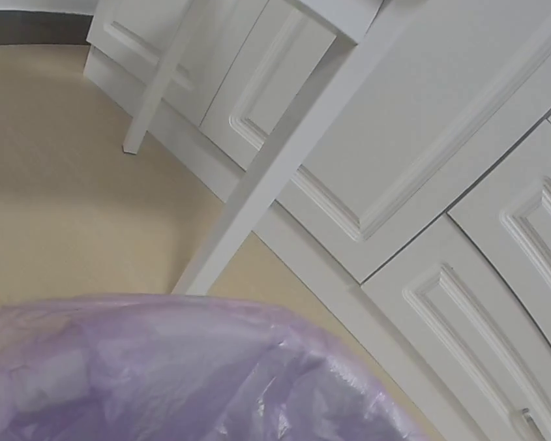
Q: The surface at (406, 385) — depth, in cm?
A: 55.6 cm
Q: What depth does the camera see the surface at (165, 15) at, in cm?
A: 59.9 cm
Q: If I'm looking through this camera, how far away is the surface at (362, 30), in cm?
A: 21.8 cm
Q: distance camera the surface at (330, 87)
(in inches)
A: 9.5 in
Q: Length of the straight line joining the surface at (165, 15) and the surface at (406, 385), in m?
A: 0.817 m
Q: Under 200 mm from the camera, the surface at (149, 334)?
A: Yes
